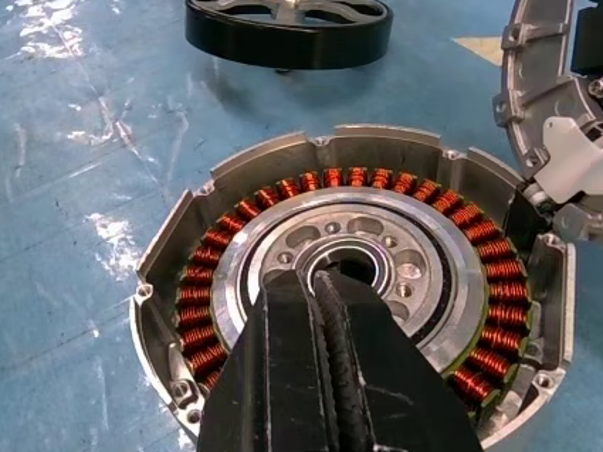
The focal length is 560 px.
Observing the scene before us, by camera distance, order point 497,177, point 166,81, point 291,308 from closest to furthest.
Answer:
point 291,308
point 497,177
point 166,81

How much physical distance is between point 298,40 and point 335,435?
0.548 ft

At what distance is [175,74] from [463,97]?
12.3 centimetres

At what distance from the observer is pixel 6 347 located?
0.157 meters

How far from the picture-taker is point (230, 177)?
151 mm

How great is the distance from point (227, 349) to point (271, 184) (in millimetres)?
53

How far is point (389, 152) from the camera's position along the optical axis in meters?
0.154

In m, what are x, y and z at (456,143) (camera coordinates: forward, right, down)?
(0.199, 0.053, -0.028)

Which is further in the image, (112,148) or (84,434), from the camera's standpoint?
(112,148)

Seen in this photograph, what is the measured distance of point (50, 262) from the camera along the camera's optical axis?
0.178 meters

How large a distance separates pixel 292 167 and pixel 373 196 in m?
0.025

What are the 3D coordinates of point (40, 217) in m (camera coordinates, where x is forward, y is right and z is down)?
(0.193, -0.094, -0.003)

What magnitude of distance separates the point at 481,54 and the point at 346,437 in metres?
0.206

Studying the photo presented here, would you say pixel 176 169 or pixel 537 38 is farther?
pixel 176 169

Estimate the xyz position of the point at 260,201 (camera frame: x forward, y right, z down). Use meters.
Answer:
(0.152, -0.011, -0.006)

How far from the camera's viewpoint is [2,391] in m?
0.148

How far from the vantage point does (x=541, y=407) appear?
10.1 cm

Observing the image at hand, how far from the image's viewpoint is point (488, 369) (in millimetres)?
112

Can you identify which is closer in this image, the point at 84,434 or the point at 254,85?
the point at 84,434

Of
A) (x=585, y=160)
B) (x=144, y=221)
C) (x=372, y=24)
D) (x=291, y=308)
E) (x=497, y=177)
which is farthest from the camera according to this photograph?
(x=372, y=24)

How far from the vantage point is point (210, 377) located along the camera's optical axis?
119 mm

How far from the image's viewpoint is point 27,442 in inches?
5.43

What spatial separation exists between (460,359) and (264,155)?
73mm
